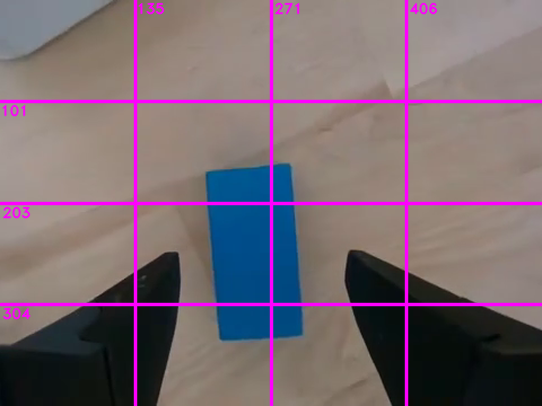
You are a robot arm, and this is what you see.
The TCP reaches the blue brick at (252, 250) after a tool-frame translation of 0.2 centimetres left, 0.0 centimetres up and 1.2 centimetres forward.
